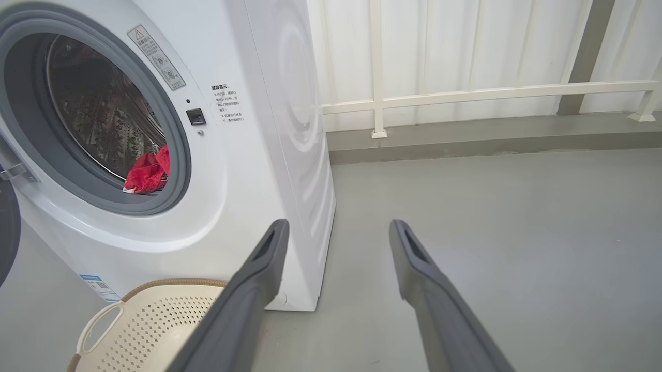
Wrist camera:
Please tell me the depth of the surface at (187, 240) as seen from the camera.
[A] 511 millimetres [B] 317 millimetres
A
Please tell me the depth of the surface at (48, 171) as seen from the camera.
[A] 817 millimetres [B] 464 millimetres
B
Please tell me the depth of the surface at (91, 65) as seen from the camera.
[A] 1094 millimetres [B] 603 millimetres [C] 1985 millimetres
B
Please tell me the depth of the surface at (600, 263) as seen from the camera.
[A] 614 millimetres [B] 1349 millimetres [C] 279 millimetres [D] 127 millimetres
A
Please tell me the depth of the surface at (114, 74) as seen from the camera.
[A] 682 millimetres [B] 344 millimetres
A
